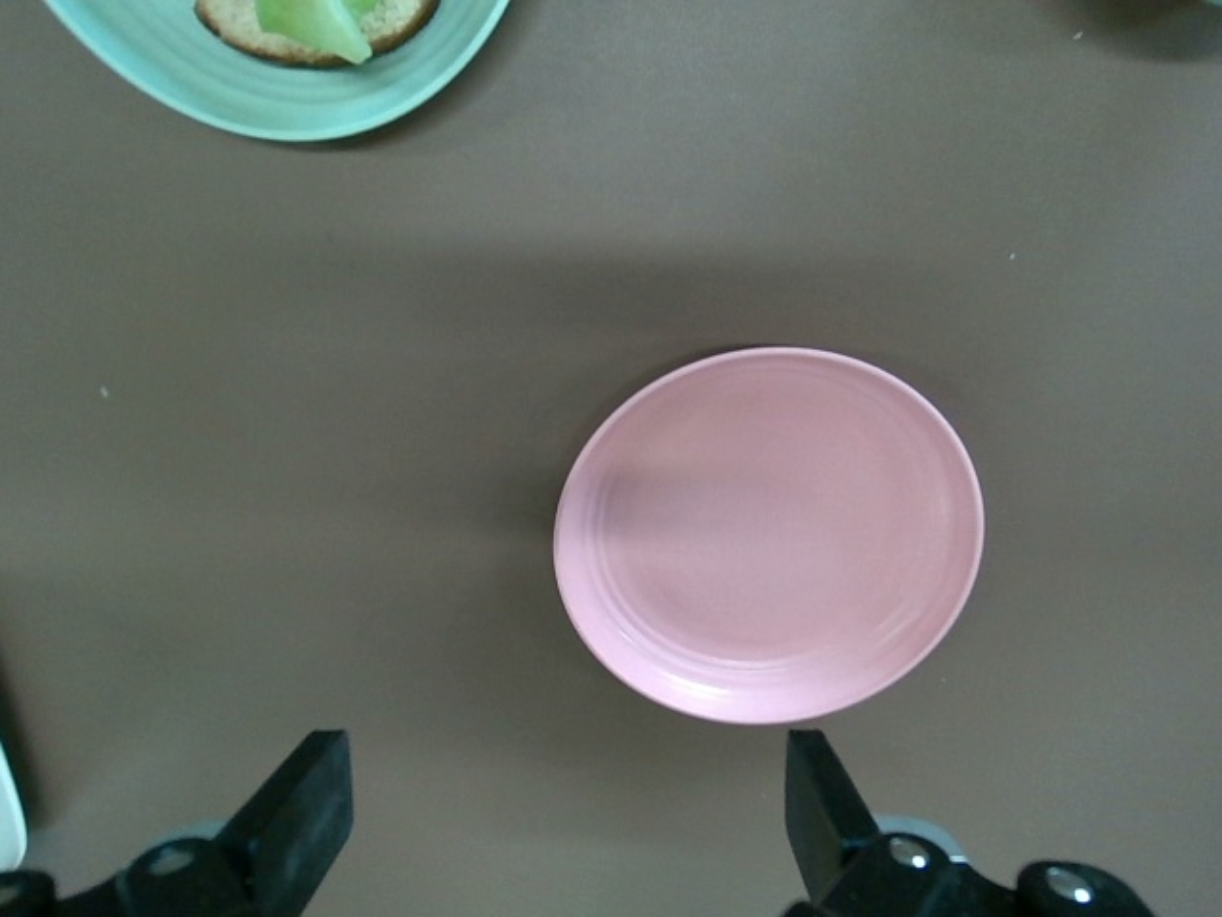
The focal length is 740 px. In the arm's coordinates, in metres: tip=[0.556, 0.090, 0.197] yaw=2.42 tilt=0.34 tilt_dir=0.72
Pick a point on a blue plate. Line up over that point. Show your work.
Blue plate: at (155, 42)
Going straight down, the gripper lands at: (610, 438)
Gap right in the image ≈ -0.171 m
Gap up in the image ≈ 0.161 m
Image right, in the arm's axes = (cos(yaw), sin(yaw)) = (cos(2.42), sin(2.42)) = (-0.751, 0.661)
Image up, in the arm's axes = (-sin(yaw), cos(yaw)) = (-0.661, -0.751)
Move = gap right × image right + gap up × image up = -0.171 × (-0.751, 0.661) + 0.161 × (-0.661, -0.751) = (0.022, -0.234) m
Target = tip + move = (0.556, 0.090) + (0.022, -0.234) = (0.578, -0.144) m
Distance to move = √(0.022² + (-0.234)²) = 0.235 m
Already lined up (within 0.02 m)? 0.235 ≥ 0.02, so no
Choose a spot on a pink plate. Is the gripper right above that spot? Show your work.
Pink plate: at (770, 520)
Going straight down, the gripper lands at: (610, 438)
Gap right in the image ≈ 0.076 m
Gap up in the image ≈ -0.050 m
Image right, in the arm's axes = (cos(yaw), sin(yaw)) = (cos(2.42), sin(2.42)) = (-0.751, 0.661)
Image up, in the arm's axes = (-sin(yaw), cos(yaw)) = (-0.661, -0.751)
Move = gap right × image right + gap up × image up = 0.076 × (-0.751, 0.661) + (-0.050) × (-0.661, -0.751) = (-0.024, 0.088) m
Target = tip + move = (0.556, 0.090) + (-0.024, 0.088) = (0.532, 0.178) m
Distance to move = √((-0.024)² + 0.088²) = 0.091 m
Lined up (within 0.02 m)? 0.091 ≥ 0.02, so no
